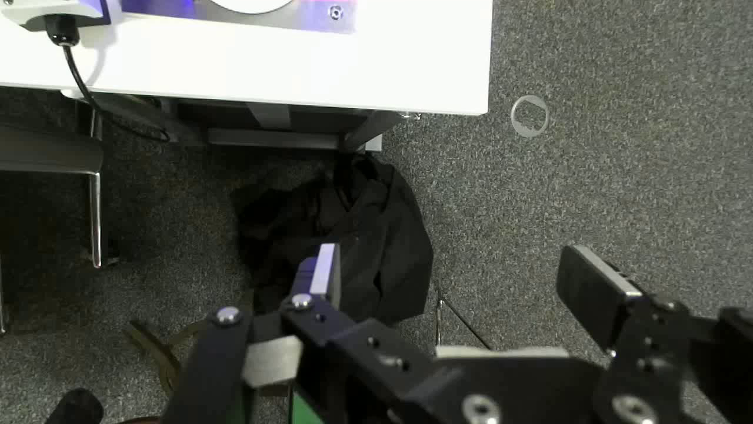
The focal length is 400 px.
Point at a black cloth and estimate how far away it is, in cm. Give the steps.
Position in the image: (354, 209)
Edges: (240, 228), (431, 244)
Span in the image = √((431 − 240)² + (244 − 228)²) = 192 px
True span ≈ 55.4 cm
Distance from the camera = focal length × true span / span in the image = 400 × 55.4 / 192 = 115.4 cm
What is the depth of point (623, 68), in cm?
141.5
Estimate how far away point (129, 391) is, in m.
1.183
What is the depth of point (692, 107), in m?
1.476
